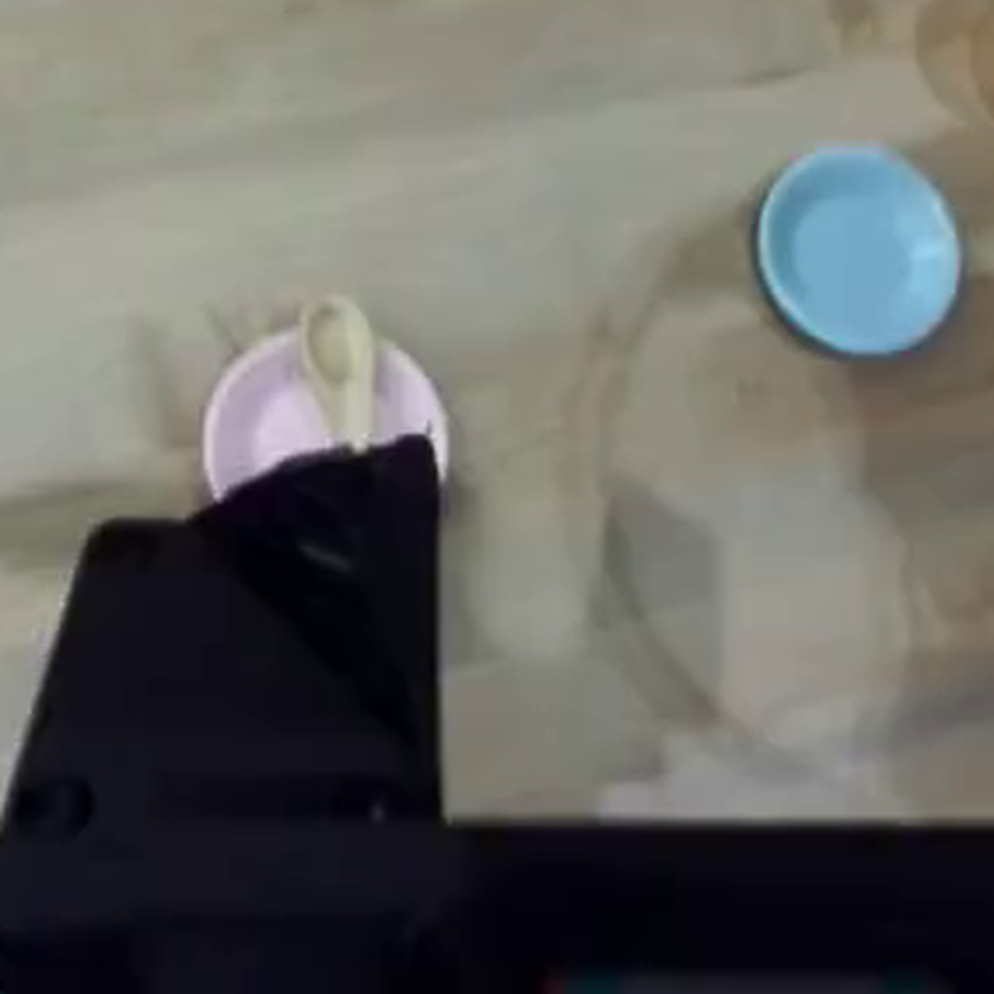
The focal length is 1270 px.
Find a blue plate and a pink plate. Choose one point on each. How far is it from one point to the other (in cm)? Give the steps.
Blue plate: pixel (859, 260), depth ≈ 46.9 cm
Pink plate: pixel (260, 418), depth ≈ 41.2 cm
Gap across the image ≈ 22.0 cm
Depth gap = 46.9 − 41.2 = 5.7 cm
Total distance = √(gap across the image² + depth gap²) = √(22.0² + 5.7²) = 22.7 cm
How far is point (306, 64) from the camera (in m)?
0.443
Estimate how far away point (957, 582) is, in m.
0.458
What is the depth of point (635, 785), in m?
0.421
